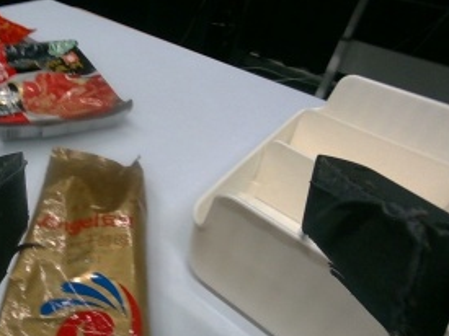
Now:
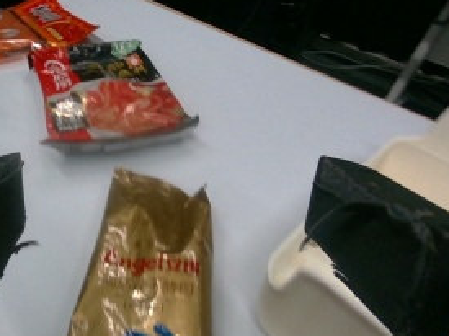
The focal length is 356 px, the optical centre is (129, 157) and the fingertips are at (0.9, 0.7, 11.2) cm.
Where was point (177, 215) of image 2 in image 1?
[113, 182]
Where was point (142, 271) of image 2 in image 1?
[79, 230]
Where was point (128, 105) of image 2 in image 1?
[64, 92]
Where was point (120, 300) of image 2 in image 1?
[57, 258]
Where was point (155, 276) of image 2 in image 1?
[92, 233]
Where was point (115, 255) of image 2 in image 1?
[52, 219]
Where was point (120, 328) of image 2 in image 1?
[58, 281]
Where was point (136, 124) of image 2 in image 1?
[72, 108]
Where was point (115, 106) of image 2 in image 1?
[51, 94]
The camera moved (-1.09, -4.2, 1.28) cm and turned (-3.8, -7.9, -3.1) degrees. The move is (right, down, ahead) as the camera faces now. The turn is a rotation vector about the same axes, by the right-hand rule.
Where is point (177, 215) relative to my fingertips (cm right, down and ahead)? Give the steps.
In image 1: (113, 182)
Lens distortion: small
With the camera's turn undone = (113, 182) rotated by (3.8, 7.9, 3.1) degrees = (161, 159)
Shift in y = 159 - 215 = -56 px
Pixels from centre = 159 - 157 = 2 px
Depth = (focal length * move down - pixels from centre * move ahead) / shift = (356 * (-4.2) - 2 * 1.28) / (-56) = (-1495.2 - 2.56) / (-56) = -1497.76 / (-56) = 26.7 cm
Right of the camera = (x - centre x) * depth / focal length = (177 - 129) * 26.7 / 356 = 3.6 cm
Down from the camera = (y - centre y) * depth / focal length = (215 - 157) * 26.7 / 356 = 4.3 cm
Offset = (right, down, depth) - fingertips = (3.6, 4.3, 26.7) - (0.9, 0.7, 11.2) = (2.7, 3.6, 15.5) cm
Would closing now pinch that exact spot? no
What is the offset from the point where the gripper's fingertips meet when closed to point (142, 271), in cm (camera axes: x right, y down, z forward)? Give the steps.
In image 1: (79, 230)
Lens distortion: small
With the camera's turn undone = (79, 230) rotated by (3.8, 7.9, 3.1) degrees = (126, 204)
Shift in y = 204 - 271 = -67 px
Pixels from centre = 204 - 157 = 47 px
Depth = (focal length * move down - pixels from centre * move ahead) / shift = (356 * (-4.2) - 47 * 1.28) / (-67) = (-1495.2 - 60.16) / (-67) = -1555.36 / (-67) = 23.2 cm
Right of the camera = (x - centre x) * depth / focal length = (142 - 129) * 23.2 / 356 = 0.8 cm
Down from the camera = (y - centre y) * depth / focal length = (271 - 157) * 23.2 / 356 = 7.4 cm
Offset = (right, down, depth) - fingertips = (0.8, 7.4, 23.2) - (0.9, 0.7, 11.2) = (-0.1, 6.7, 12.0) cm
Would closing now pinch that exact spot? no
